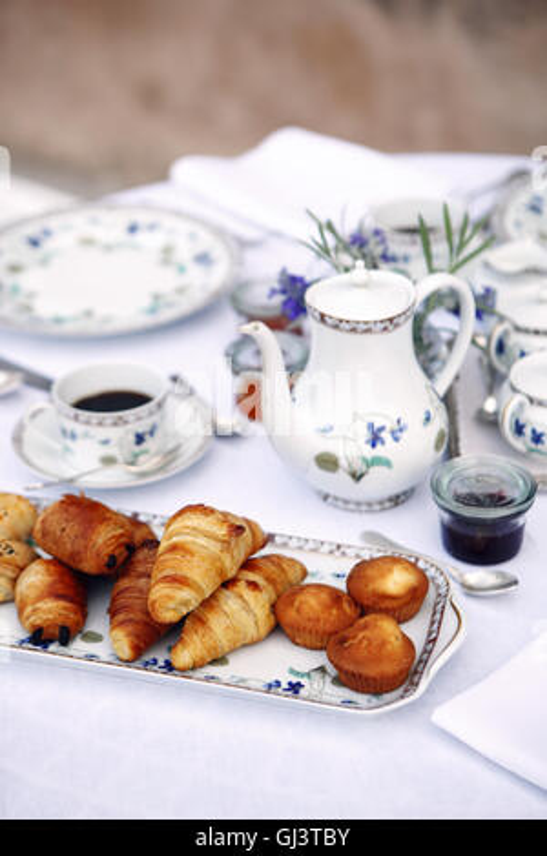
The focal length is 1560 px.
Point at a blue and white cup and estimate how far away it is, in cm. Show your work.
Pixel: (110, 425)
Edge pixels: (28, 423), (165, 407)
Span in the image = √((165 − 28)² + (423 − 407)²) = 138 px
True span ≈ 11.0 cm
Depth = focal length × true span / span in the image = 1560 × 11.0 / 138 = 124.3 cm
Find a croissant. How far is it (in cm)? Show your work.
Pixel: (236, 611)
Edge pixels: (174, 665), (296, 560)
Span in the image = √((296 − 174)² + (665 − 560)²) = 161 px
True span ≈ 10.8 cm
Depth = focal length × true span / span in the image = 1560 × 10.8 / 161 = 104.6 cm
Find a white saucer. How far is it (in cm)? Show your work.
Pixel: (113, 478)
Edge pixels: (17, 454), (212, 438)
Span in the image = √((212 − 17)² + (454 − 438)²) = 196 px
True span ≈ 16.1 cm
Depth = focal length × true span / span in the image = 1560 × 16.1 / 196 = 128.1 cm
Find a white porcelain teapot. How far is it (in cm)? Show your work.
Pixel: (361, 388)
Edge pixels: (338, 505), (385, 272)
Span in the image = √((385 − 338)² + (505 − 272)²) = 238 px
True span ≈ 17.8 cm
Depth = focal length × true span / span in the image = 1560 × 17.8 / 238 = 116.7 cm
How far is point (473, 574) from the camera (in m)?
1.124
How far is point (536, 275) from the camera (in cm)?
139.1
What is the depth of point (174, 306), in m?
1.499
